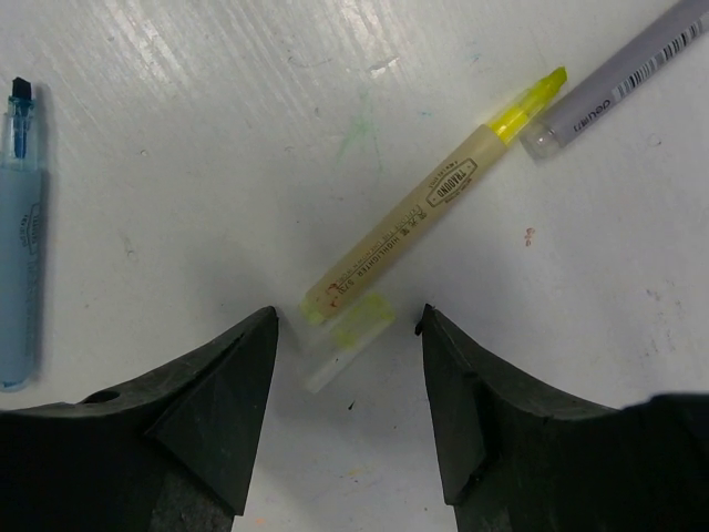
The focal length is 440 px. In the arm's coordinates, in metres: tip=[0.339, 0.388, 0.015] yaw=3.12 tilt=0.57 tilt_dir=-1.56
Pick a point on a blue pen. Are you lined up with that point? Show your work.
Blue pen: at (20, 176)
Going straight down, the gripper lands at: (348, 315)
Gap right in the image: about -0.099 m
Gap up in the image: about 0.049 m
Image right, in the arm's axes = (cos(yaw), sin(yaw)) = (cos(3.12), sin(3.12)) = (-1.000, 0.022)
Image up, in the arm's axes = (-sin(yaw), cos(yaw)) = (-0.022, -1.000)
Move = gap right * image right + gap up * image up = -0.099 * (-1.000, 0.022) + 0.049 * (-0.022, -1.000) = (0.098, -0.051) m
New position = tip + move = (0.339, 0.388) + (0.098, -0.051) = (0.437, 0.337) m
Length of the move = sqrt(0.098^2 + (-0.051)^2) = 0.110 m
Lined up (within 0.02 m)? 0.110 >= 0.02, so no
